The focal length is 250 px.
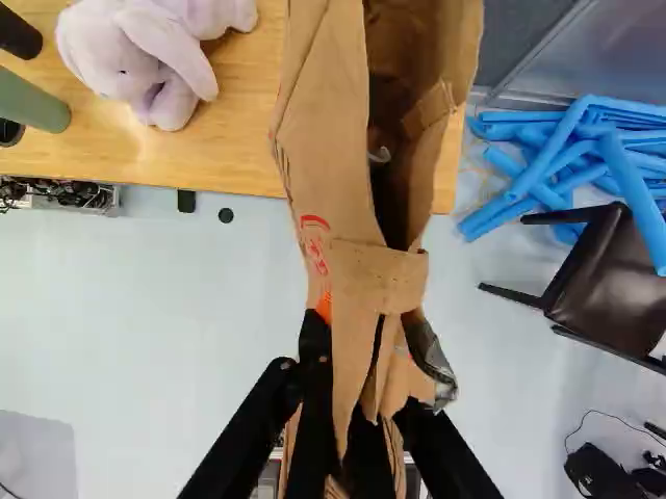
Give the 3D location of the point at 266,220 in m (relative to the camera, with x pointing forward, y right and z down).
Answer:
(1.186, -0.368, -0.178)

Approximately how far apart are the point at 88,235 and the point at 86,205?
22.1 centimetres

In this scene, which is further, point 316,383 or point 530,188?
point 530,188

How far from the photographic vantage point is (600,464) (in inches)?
45.68

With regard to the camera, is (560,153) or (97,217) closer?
(560,153)

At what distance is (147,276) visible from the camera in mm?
1189

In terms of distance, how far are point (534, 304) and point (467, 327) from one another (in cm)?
42.3

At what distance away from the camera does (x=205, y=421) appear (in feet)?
4.031

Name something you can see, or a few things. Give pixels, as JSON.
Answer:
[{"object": "bag", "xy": [338, 224]}]

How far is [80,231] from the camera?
117.1 centimetres

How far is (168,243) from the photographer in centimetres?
118.2

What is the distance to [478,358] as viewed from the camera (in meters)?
1.236

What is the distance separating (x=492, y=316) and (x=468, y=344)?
0.185 metres

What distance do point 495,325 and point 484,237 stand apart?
0.448 metres

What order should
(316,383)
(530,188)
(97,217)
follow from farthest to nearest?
1. (97,217)
2. (530,188)
3. (316,383)

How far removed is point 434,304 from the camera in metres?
1.223

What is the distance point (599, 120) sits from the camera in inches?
40.96

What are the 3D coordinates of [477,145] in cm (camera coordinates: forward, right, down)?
(119.6, 64.8, -54.9)
